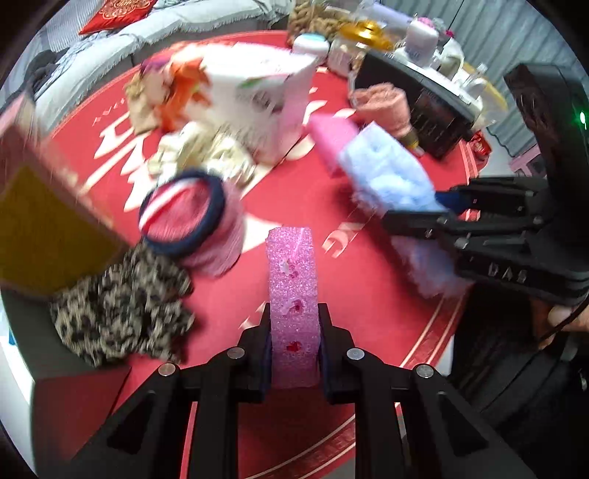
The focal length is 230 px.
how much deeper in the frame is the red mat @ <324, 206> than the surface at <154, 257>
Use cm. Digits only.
6.8

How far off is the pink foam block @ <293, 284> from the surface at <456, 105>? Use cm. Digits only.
28.6

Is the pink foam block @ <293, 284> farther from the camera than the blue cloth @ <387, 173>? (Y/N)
N

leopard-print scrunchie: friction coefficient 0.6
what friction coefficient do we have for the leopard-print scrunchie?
The leopard-print scrunchie's friction coefficient is given as 0.6.

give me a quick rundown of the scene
A round red table with white lettering is cluttered with small soft items, including scrunchies, bundled cloths and a patterned bag or pouch. A black gripper in the foreground is at a glittery pink bar, while another black robot arm on the right is at a light blue bundle. There's a bed or couch with a red cushion at the top left, and jars and other containers sit at the far side of the table.

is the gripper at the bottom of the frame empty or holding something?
It looks to be holding a glittery pink bar between its jaws.

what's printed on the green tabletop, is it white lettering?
The tabletop is red, not green, and it does have white lettering on it.

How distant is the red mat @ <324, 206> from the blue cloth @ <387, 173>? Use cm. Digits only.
6.9

